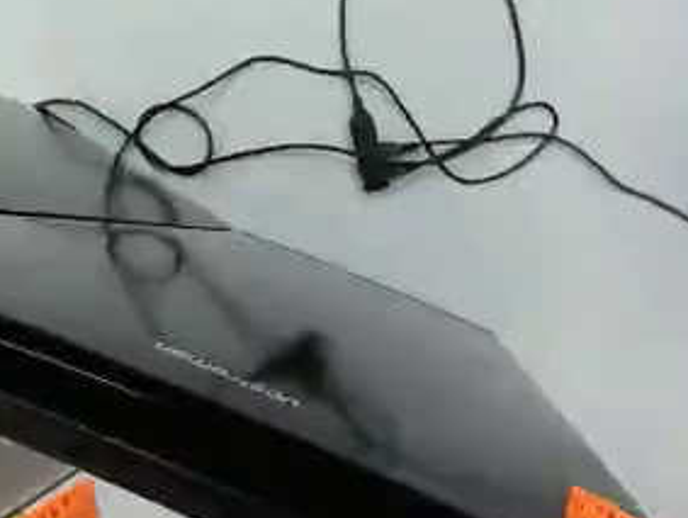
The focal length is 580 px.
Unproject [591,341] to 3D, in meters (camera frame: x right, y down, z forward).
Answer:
(0.407, 0.138, 0.956)

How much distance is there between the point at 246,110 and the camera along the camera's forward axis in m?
1.02

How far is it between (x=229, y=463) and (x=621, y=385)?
0.91 metres

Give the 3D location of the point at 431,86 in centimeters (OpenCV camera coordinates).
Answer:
(13.6, -26.1, 98.4)

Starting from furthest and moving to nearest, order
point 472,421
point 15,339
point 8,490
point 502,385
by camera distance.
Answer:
1. point 8,490
2. point 502,385
3. point 472,421
4. point 15,339

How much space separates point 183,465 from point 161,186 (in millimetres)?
861

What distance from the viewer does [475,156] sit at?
3.203ft

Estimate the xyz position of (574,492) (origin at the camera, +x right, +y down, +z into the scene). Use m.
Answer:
(0.069, 0.069, 0.165)

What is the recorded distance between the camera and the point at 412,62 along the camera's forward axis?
987 millimetres

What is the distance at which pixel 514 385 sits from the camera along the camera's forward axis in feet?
1.76

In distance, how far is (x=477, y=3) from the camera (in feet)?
3.21

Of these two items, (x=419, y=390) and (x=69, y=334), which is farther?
(x=419, y=390)

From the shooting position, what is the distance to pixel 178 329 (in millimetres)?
298

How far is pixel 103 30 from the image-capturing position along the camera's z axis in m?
1.04

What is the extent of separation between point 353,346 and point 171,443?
236 mm

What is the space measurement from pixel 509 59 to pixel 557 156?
165 millimetres

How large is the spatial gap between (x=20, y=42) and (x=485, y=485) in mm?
1119

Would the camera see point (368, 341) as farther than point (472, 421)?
Yes

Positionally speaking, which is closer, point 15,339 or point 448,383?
point 15,339

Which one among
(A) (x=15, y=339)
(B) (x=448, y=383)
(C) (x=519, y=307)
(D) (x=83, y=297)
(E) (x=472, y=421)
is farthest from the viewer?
(C) (x=519, y=307)

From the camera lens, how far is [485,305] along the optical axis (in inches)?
38.41

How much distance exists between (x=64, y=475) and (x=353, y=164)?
68.0 centimetres

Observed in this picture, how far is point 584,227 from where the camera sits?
3.147ft
